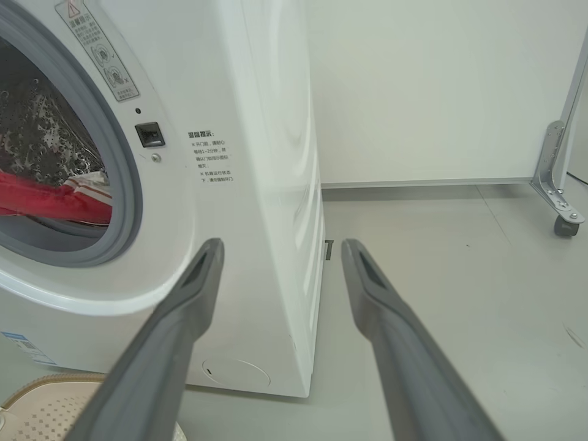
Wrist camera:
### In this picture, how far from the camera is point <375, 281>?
about 9.4cm

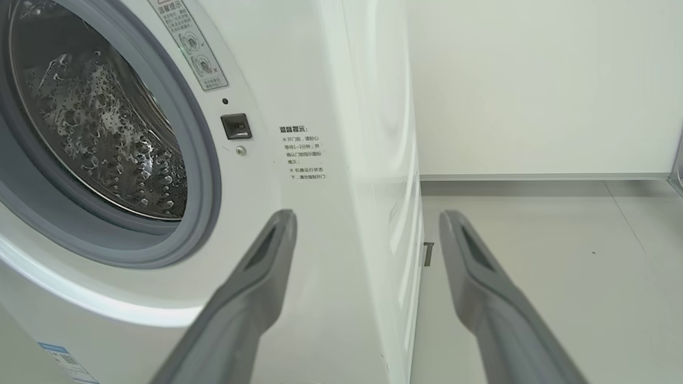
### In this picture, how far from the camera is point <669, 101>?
about 77.3cm

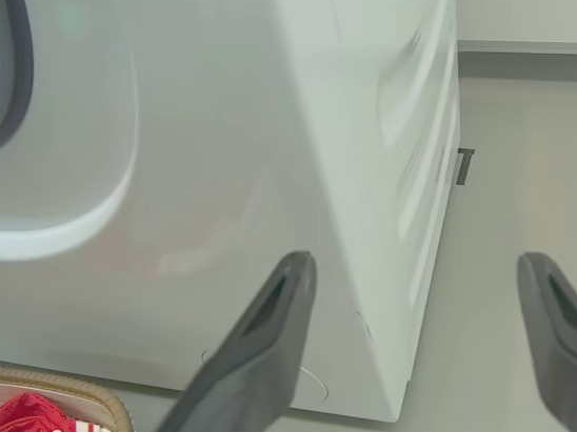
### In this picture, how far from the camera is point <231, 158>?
about 28.0cm

